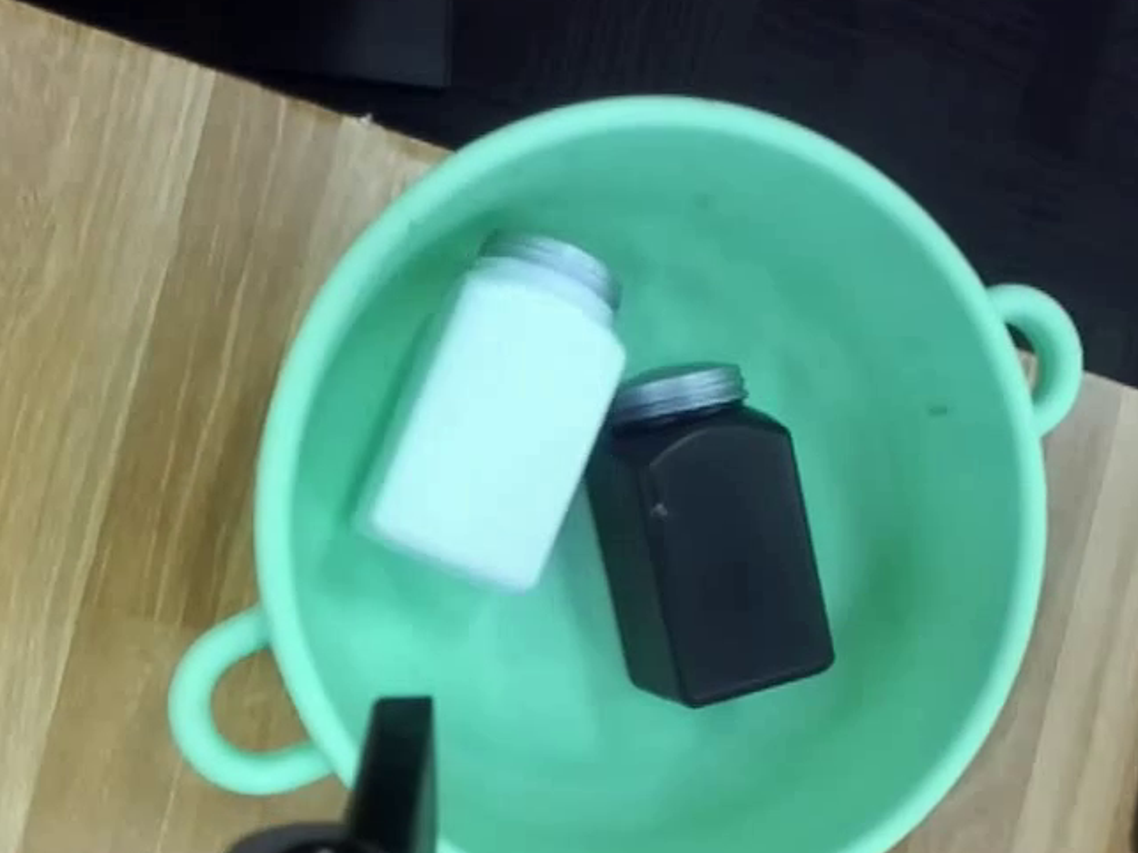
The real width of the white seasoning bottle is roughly 3.6 centimeters.
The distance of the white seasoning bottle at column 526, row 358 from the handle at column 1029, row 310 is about 10.8 centimeters.
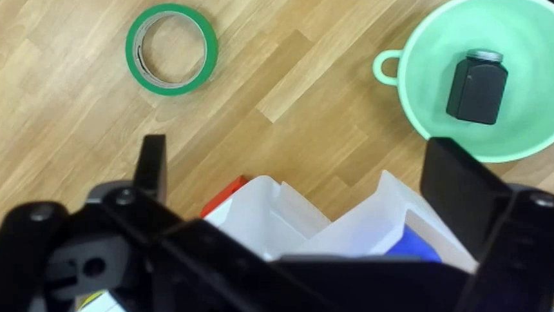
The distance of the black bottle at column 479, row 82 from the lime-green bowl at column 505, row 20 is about 7.4 centimeters.
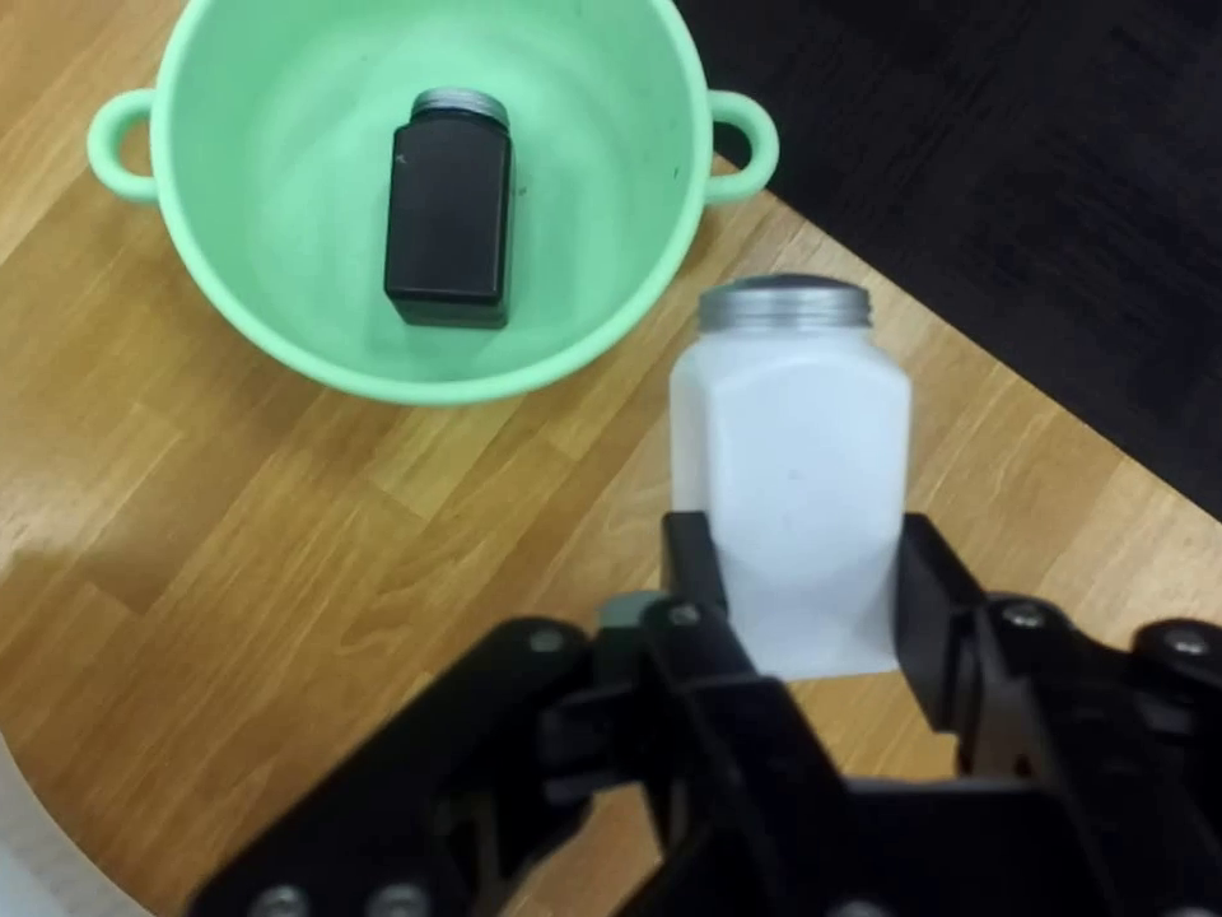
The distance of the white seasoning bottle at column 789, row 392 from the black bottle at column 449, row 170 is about 16.5 centimeters.
